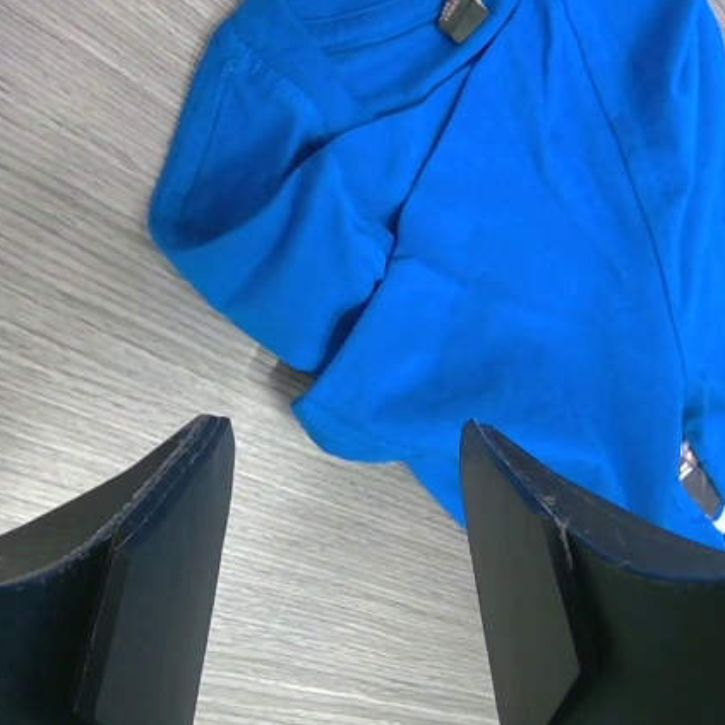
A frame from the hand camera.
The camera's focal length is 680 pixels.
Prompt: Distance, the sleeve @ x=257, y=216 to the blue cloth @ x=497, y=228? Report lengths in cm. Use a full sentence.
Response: Taking depth into account, the sleeve @ x=257, y=216 and the blue cloth @ x=497, y=228 are 9.9cm apart.

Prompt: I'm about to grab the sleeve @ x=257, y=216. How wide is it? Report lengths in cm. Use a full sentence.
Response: The breadth of the sleeve @ x=257, y=216 is about 8.0cm.

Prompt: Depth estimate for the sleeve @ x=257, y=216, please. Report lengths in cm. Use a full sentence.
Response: The sleeve @ x=257, y=216 sits 20.8cm from the camera.

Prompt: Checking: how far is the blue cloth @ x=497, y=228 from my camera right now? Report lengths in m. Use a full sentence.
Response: The estimated depth of the blue cloth @ x=497, y=228 from the camera is 0.260m.

